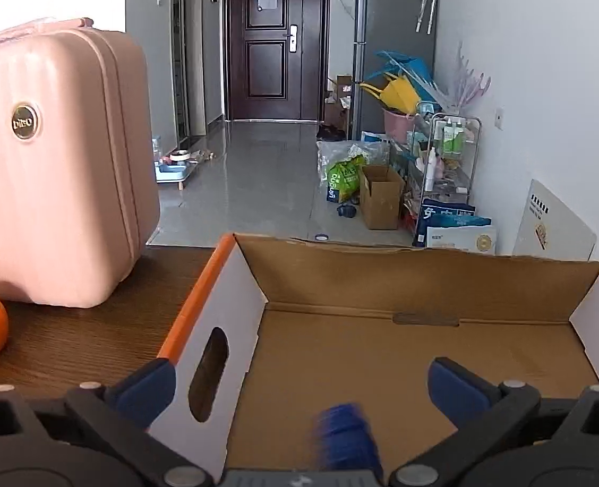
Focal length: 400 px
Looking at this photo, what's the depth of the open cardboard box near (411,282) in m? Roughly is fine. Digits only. 0.30
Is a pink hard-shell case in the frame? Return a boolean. true
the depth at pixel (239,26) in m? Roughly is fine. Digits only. 3.89
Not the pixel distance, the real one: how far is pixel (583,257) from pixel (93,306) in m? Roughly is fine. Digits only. 1.10
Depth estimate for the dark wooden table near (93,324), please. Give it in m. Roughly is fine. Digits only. 0.30
